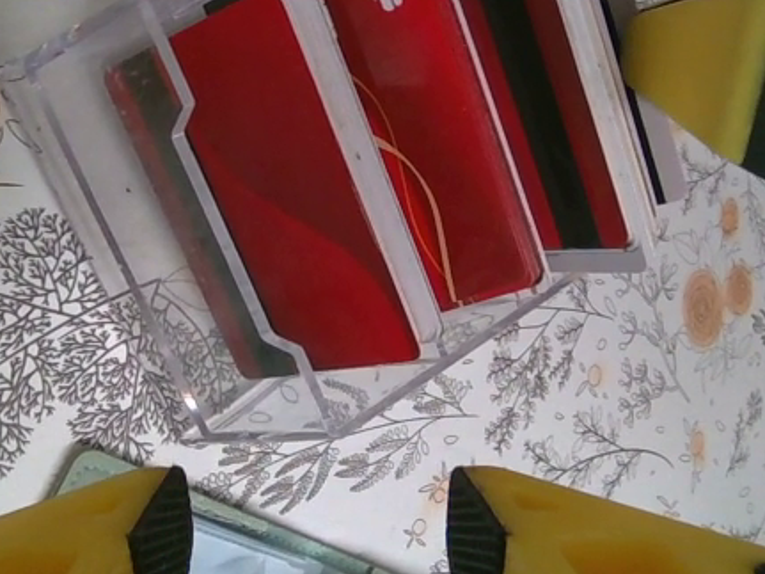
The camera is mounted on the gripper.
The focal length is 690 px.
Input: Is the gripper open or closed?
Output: The gripper is open, with its two fingers apart.
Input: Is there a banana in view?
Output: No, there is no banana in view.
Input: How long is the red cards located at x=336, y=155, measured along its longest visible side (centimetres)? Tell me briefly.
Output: Roughly 8.3 cm.
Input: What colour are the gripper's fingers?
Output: Yellow with black tips
